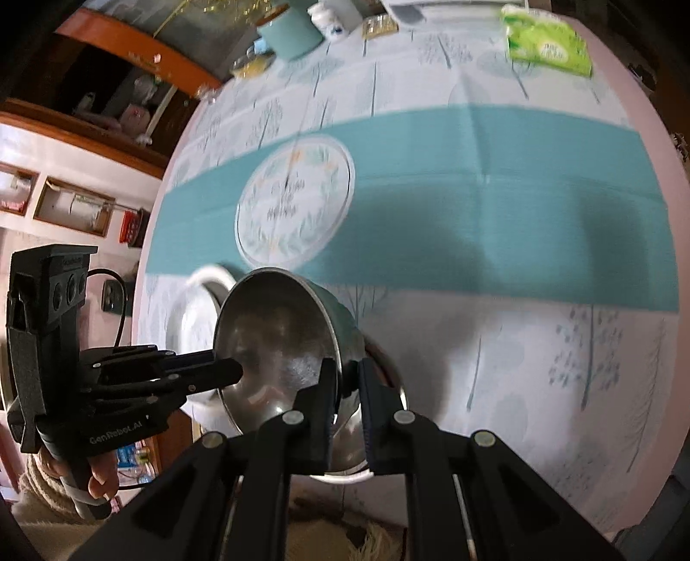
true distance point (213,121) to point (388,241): 0.606 metres
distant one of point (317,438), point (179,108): Point (179,108)
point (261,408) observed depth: 0.164 metres
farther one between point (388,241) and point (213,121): Point (213,121)
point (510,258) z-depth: 0.200 metres
